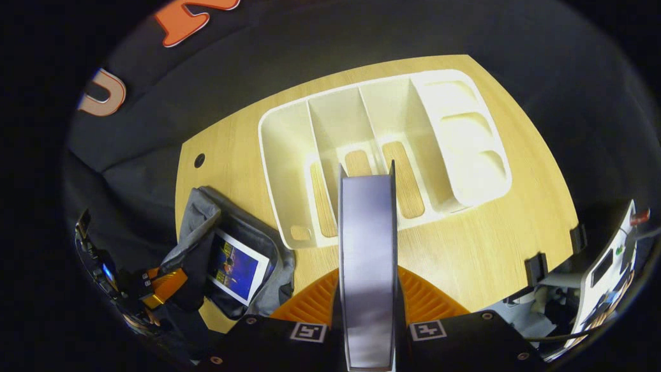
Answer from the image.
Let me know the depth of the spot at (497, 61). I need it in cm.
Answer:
Approximately 38.9 centimeters.
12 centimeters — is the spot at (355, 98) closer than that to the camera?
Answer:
No.
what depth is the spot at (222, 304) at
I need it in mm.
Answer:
The spot at (222, 304) sits about 390 millimeters away.
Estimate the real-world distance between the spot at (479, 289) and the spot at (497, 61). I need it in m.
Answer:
About 0.782 meters apart.
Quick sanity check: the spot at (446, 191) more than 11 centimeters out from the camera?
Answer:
Yes.
